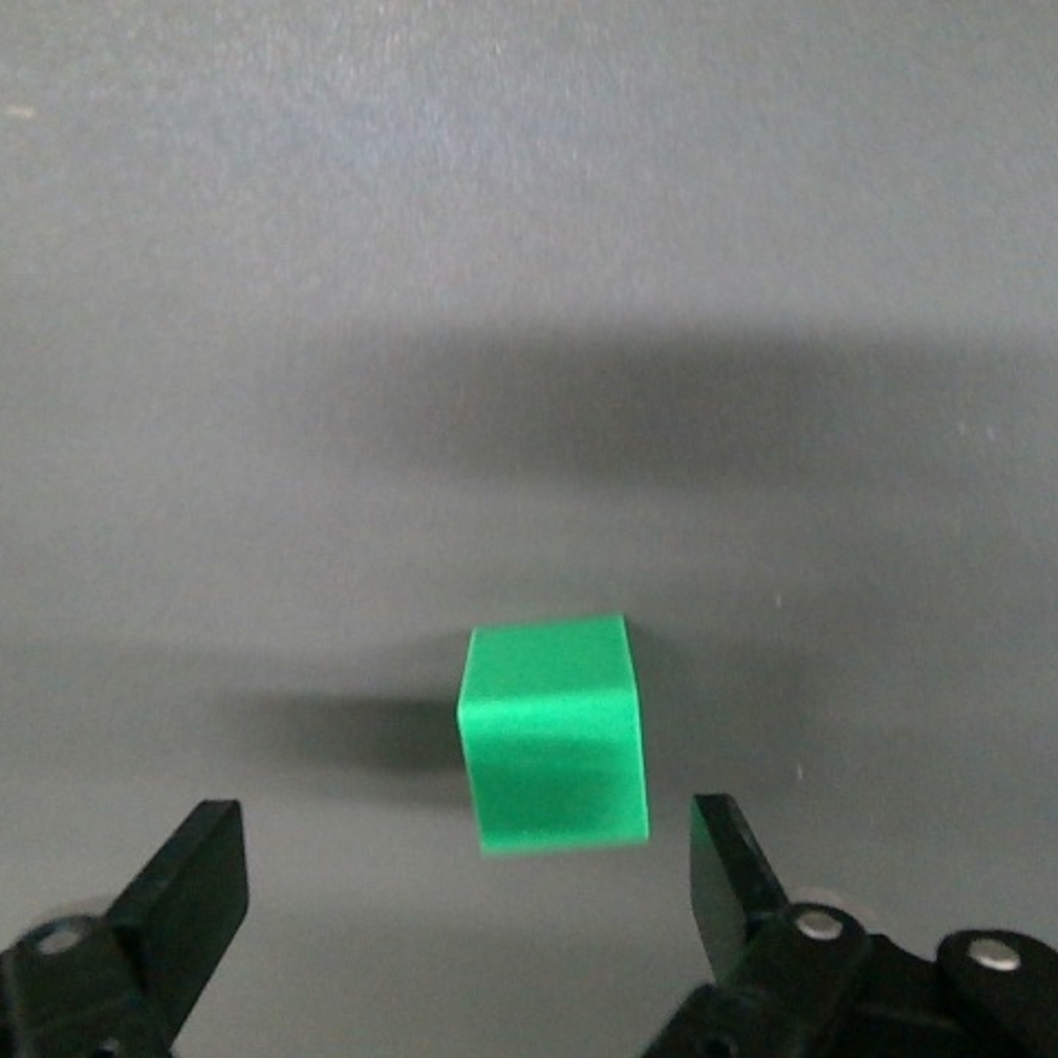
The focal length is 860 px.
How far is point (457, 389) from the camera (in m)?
0.177
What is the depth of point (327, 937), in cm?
22.5
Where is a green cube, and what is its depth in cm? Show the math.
Pixel: (558, 732)
Endpoints: (540, 621), (560, 850)
Span in pixels = sqrt((560 - 540)**2 + (850 - 621)**2) = 230 px
Physical span ~ 4.8 cm
Distance = focal length * physical span / span in pixels = 860 * 4.8 / 230 = 17.9 cm
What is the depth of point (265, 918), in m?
0.224
